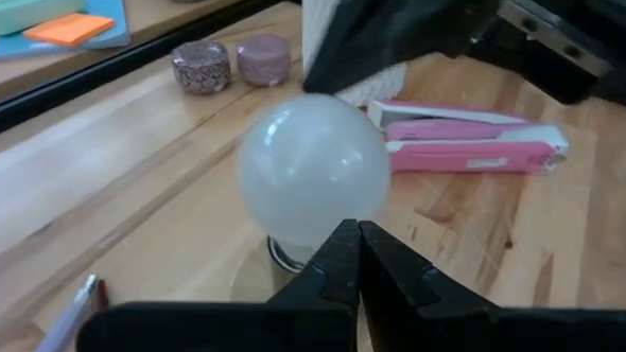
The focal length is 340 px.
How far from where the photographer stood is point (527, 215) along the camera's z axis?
285 millimetres

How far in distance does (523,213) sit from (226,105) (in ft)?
1.00

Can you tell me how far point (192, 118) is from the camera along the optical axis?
0.36 metres

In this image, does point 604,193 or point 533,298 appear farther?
point 604,193

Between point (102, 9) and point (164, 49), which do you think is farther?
point (102, 9)

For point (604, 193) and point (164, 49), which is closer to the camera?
point (604, 193)

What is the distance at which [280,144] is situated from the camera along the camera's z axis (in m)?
0.11

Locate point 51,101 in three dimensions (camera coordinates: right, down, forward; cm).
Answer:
(-27.3, -7.8, 35.6)

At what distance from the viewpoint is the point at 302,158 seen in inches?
4.41

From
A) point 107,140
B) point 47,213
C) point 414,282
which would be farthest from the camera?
point 107,140

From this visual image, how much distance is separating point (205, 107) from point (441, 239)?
269 mm

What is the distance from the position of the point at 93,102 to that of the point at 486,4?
0.39 m

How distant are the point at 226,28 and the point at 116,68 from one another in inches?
6.89

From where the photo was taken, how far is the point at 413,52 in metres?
0.15

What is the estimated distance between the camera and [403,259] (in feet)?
0.25

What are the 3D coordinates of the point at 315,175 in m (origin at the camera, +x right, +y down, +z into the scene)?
(0.001, 0.000, 0.112)

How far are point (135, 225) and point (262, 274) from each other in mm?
108

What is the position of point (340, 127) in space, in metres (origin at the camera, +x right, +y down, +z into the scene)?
(0.009, -0.016, 0.116)

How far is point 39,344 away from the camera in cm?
20.3

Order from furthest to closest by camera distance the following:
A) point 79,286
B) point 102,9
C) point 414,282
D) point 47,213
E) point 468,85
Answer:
point 102,9
point 468,85
point 47,213
point 79,286
point 414,282

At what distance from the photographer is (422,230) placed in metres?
0.27

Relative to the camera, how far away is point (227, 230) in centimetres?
26.3

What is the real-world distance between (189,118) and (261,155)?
27.1 cm
